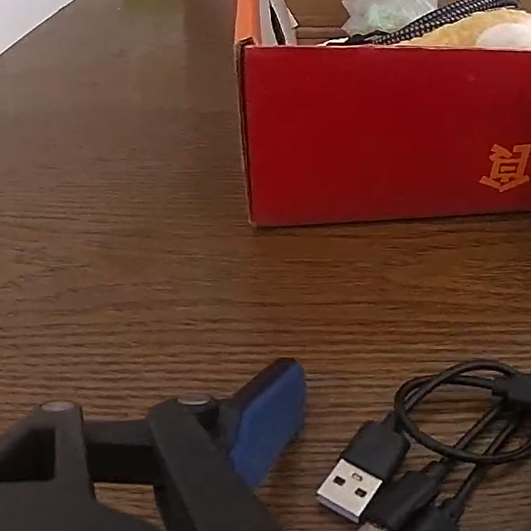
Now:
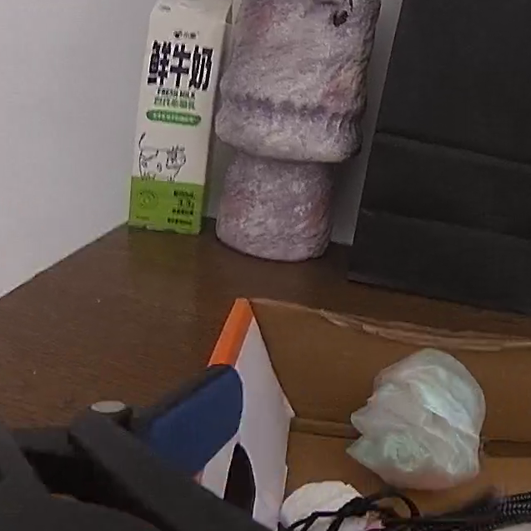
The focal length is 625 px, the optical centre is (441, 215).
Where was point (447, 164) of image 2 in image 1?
out of view
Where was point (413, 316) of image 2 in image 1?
out of view
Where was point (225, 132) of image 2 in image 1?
out of view
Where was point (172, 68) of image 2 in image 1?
out of view
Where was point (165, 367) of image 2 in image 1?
[188, 27]
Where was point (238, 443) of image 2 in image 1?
[271, 3]
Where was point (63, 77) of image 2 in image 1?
out of view
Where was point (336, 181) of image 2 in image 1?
out of view
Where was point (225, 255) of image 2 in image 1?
out of view
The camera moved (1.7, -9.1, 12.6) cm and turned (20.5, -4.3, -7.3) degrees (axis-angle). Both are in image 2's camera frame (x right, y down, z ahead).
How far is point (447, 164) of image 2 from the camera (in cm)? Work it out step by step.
Same point in image 1: out of view, so can't triangulate
Depth ≈ 51.2 cm
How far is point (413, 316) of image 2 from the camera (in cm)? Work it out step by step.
Same point in image 1: out of view, so can't triangulate
Depth ≈ 49.1 cm
